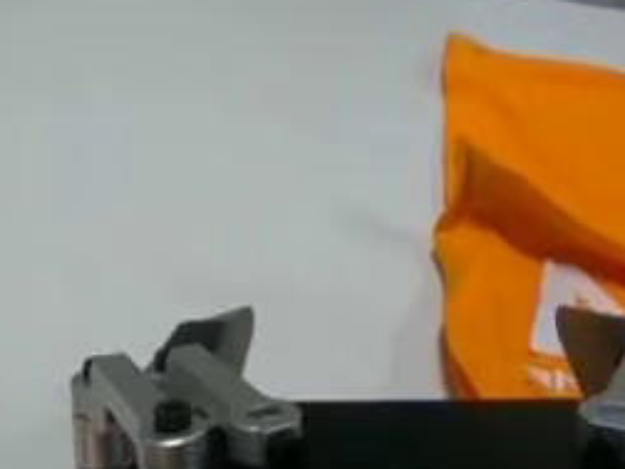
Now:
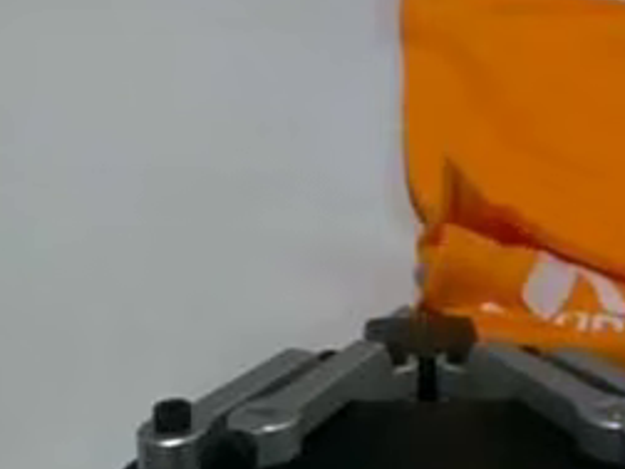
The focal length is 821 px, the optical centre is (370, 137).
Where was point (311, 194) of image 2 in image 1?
[333, 321]
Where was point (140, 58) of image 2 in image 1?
[153, 156]
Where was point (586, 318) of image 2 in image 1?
out of view
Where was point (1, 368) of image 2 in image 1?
out of view
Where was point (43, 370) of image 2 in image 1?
out of view
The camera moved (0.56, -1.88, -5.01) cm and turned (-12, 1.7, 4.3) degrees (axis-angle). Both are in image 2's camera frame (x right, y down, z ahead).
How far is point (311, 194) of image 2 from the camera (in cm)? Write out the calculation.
In image 1: (333, 321)
Lens distortion: small
With the camera's turn undone = (333, 321) rotated by (12, -1.7, -4.3) degrees = (317, 149)
Disparity in y = 149 - 194 = -45 px
Pixels from centre = 149 - 137 = 12 px
Depth = (focal length · move down - pixels from centre · move ahead) / disparity = (821 · (-1.88) - 12 · (-5.01)) / (-45) = (-1543.48 - (-60.12)) / (-45) = -1483.36 / (-45) = 33.0 cm
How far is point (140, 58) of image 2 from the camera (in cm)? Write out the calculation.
In image 1: (153, 156)
Lens distortion: small
With the camera's turn undone = (153, 156) rotated by (12, -1.7, -4.3) degrees = (119, 0)
Disparity in y = 0 - 58 = -58 px
Pixels from centre = 0 - 137 = -137 px
Depth = (focal length · move down - pixels from centre · move ahead) / disparity = (821 · (-1.88) - (-137) · (-5.01)) / (-58) = (-1543.48 - 686.37) / (-58) = -2229.85 / (-58) = 38.4 cm
